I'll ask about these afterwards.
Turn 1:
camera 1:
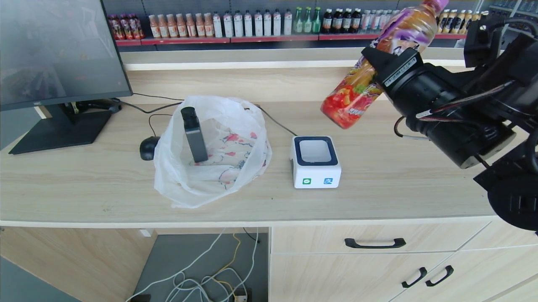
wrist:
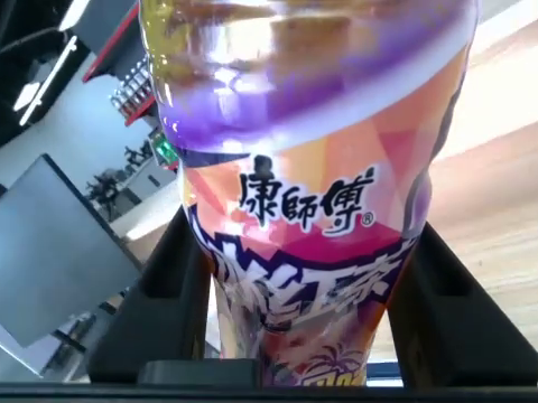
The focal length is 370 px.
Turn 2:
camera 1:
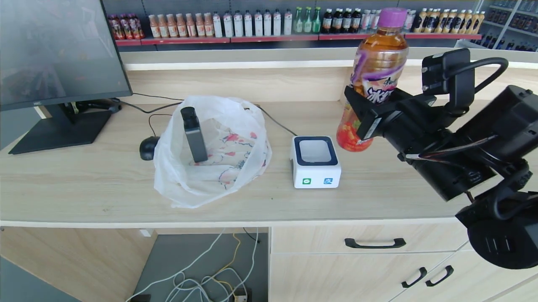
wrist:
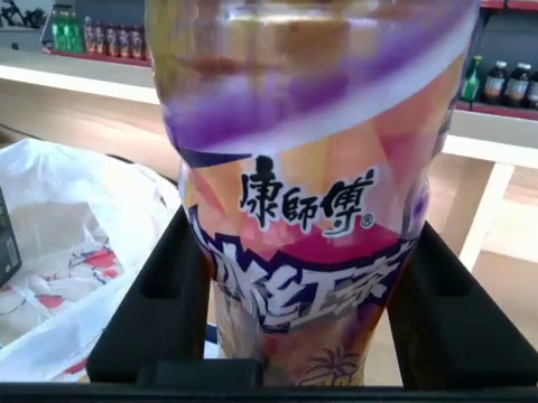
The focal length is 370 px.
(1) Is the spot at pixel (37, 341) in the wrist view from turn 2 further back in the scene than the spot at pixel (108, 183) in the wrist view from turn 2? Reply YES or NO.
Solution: NO
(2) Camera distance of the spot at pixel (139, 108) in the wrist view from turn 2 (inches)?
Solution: 24.8
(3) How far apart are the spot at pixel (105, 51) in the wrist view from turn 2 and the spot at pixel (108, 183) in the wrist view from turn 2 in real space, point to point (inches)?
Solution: 77.8
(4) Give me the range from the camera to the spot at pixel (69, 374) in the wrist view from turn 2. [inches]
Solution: 11.1
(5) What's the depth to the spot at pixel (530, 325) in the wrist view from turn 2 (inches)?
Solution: 15.8
